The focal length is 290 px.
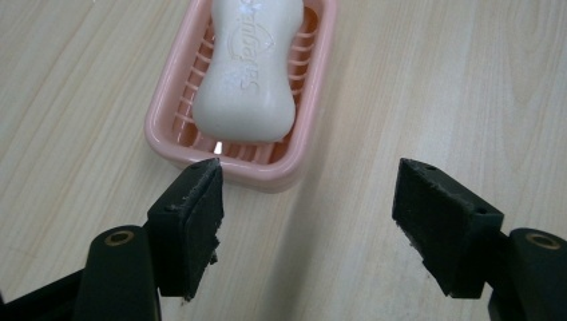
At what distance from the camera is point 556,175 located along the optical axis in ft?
0.549

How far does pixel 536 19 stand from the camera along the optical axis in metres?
0.191

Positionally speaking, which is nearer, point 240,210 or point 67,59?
point 240,210

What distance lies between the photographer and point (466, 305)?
15.2 centimetres

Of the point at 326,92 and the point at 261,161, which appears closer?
the point at 261,161

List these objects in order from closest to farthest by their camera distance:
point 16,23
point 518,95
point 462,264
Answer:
1. point 462,264
2. point 518,95
3. point 16,23

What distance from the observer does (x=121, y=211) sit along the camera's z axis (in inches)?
6.72

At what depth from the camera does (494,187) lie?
6.57 inches

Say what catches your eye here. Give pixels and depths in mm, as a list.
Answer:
- white soap bar (250, 74): 137 mm

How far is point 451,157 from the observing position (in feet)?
0.563

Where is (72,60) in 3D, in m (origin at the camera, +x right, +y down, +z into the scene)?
(-0.144, -0.068, 0.196)

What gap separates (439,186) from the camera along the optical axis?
7.9 cm

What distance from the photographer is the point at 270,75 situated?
0.451ft

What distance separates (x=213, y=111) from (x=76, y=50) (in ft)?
0.448

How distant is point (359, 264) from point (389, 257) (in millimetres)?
17

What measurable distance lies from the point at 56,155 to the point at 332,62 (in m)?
0.184

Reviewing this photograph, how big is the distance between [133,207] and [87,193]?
3.1 cm

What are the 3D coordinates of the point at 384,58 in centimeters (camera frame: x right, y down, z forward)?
(6.6, -6.7, 18.8)
